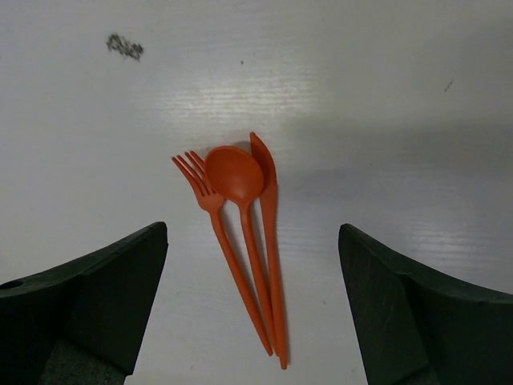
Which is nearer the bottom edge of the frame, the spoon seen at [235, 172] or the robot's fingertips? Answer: the robot's fingertips
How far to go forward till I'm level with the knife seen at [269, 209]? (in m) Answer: 0.048 m
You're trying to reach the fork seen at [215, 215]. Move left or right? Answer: left
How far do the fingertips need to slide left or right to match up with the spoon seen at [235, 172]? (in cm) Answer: left 1.3 cm
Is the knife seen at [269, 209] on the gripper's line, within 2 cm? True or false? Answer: false
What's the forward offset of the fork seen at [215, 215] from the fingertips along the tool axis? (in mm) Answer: 52 mm
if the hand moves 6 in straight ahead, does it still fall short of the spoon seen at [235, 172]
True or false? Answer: false
